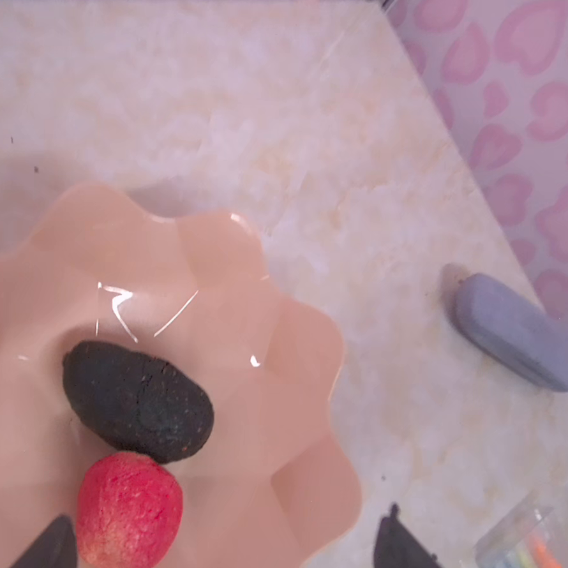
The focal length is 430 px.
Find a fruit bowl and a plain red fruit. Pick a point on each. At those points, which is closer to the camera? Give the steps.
Fruit bowl: at (159, 285), depth ~ 28.7 cm
Plain red fruit: at (129, 500), depth ~ 21.3 cm
Comparison: 21.3 < 28.7
Answer: plain red fruit
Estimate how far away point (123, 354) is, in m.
0.24
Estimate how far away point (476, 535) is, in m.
0.36
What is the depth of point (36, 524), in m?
0.22
